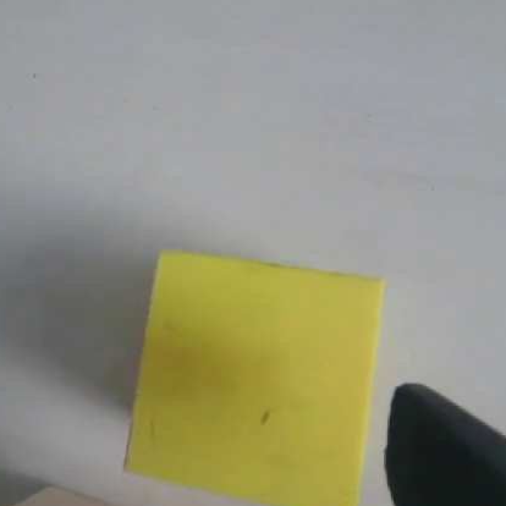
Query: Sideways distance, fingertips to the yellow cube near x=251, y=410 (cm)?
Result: 1.7 right
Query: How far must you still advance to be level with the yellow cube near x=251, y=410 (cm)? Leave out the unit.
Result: 3.1
